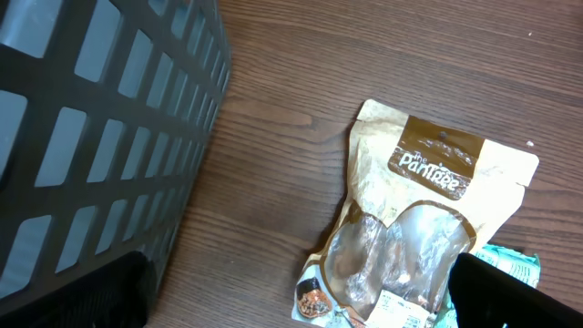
the label at pixel (435, 154) measured width: 69 mm
the label at pixel (435, 154) z-depth: 262 mm
